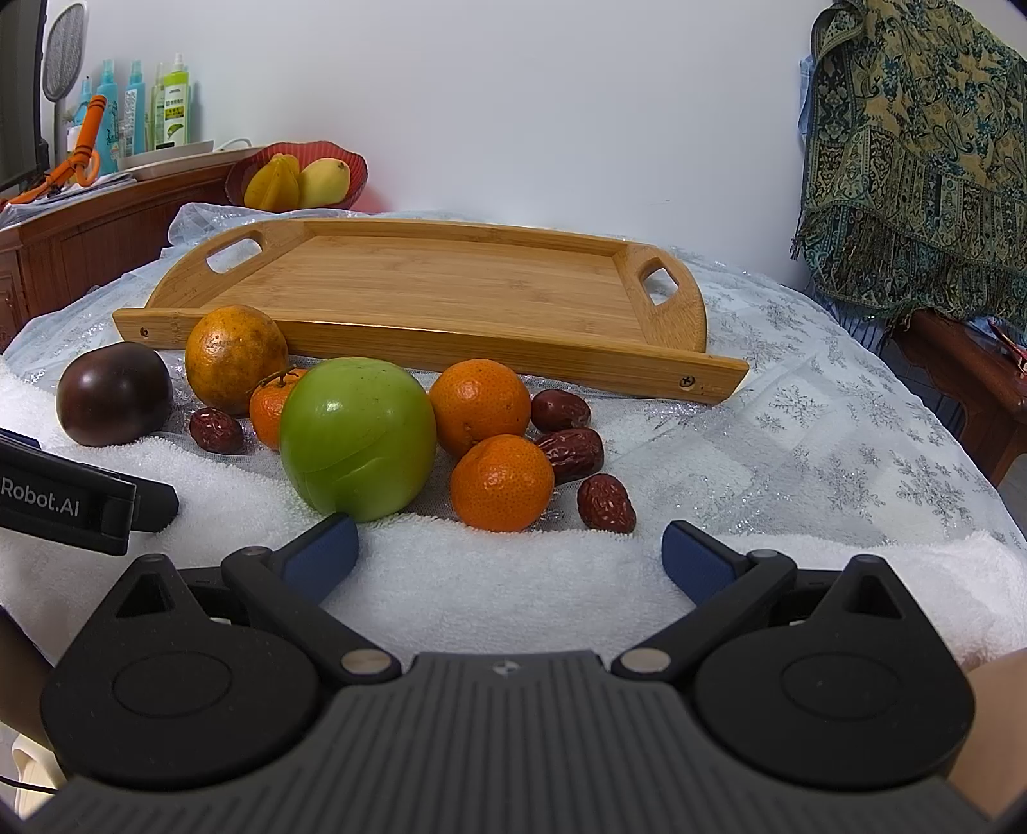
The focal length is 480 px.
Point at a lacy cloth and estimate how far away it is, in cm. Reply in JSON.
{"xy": [835, 417], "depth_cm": 24.8}
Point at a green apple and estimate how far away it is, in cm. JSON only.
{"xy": [358, 438], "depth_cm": 14.4}
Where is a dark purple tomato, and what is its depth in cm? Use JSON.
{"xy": [114, 393], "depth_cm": 15.8}
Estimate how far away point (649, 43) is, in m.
0.56
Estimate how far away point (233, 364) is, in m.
0.19
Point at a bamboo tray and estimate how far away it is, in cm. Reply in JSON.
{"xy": [450, 283], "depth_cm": 33.4}
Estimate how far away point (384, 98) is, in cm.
66.1
